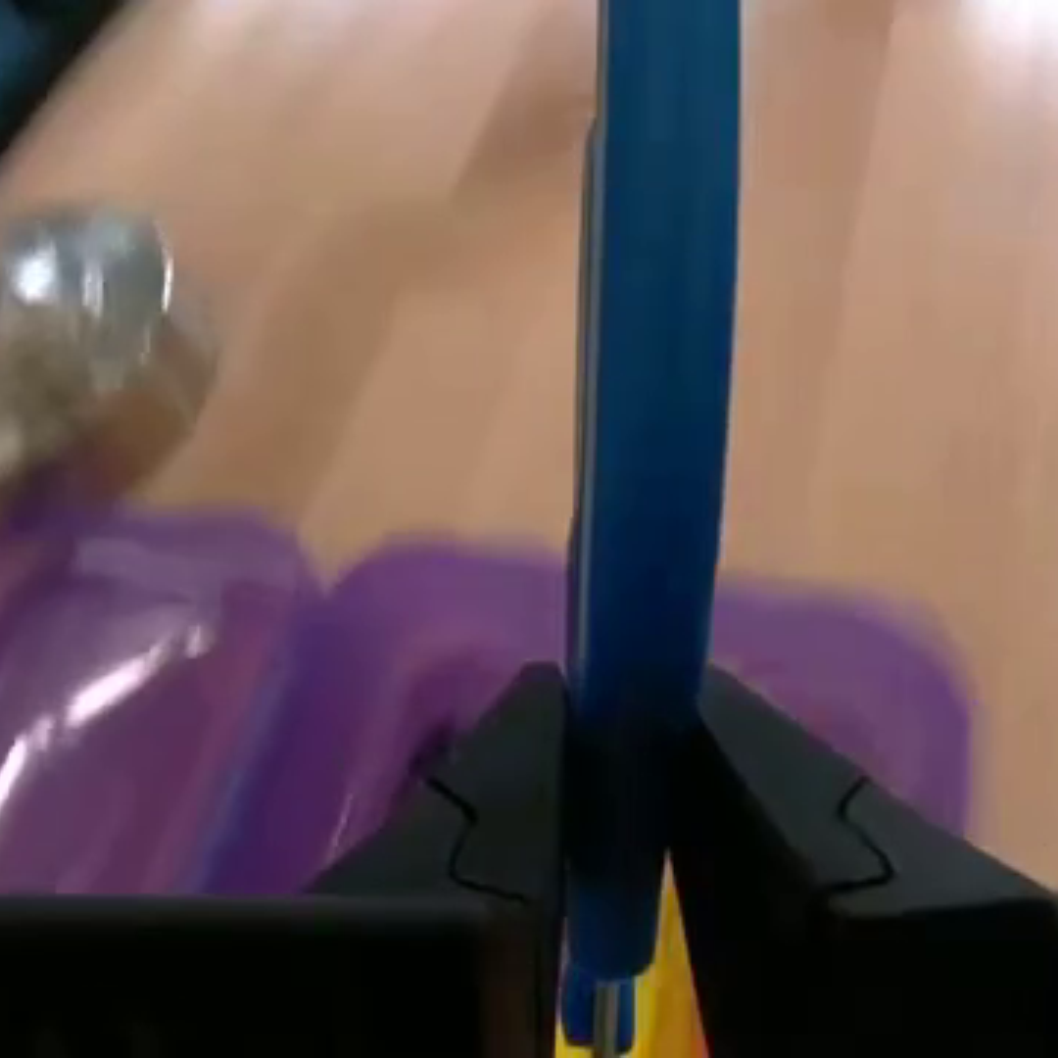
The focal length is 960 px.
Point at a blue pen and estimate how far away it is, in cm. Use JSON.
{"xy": [665, 136], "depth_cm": 6.7}
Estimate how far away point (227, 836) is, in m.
0.238
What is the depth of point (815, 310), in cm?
28.6
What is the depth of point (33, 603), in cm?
29.6
